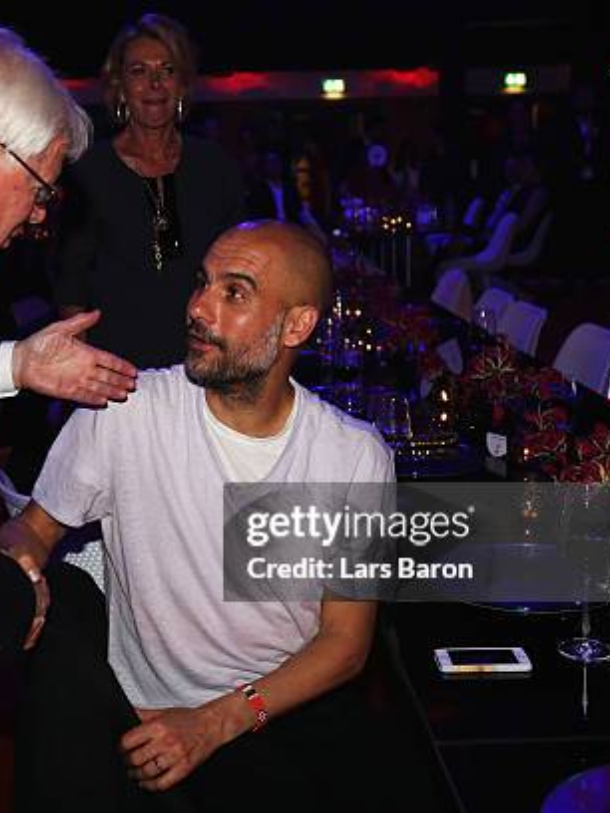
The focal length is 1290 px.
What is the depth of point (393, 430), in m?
3.57
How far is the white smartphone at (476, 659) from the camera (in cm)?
207.2
